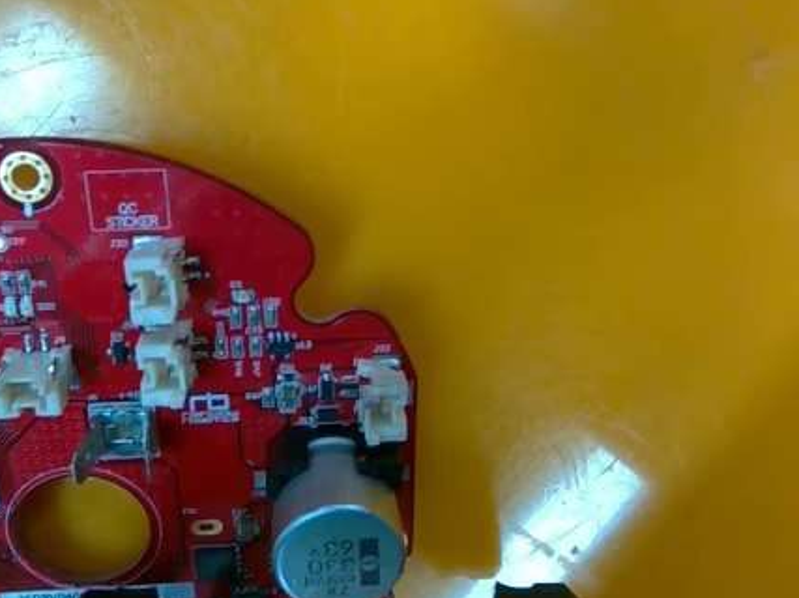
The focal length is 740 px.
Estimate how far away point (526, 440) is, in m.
0.111
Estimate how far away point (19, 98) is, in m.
0.097
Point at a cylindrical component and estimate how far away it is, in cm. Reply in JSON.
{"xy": [332, 535], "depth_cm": 8.4}
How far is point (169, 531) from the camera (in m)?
0.102
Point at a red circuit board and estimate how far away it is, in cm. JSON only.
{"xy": [214, 460], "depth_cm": 9.9}
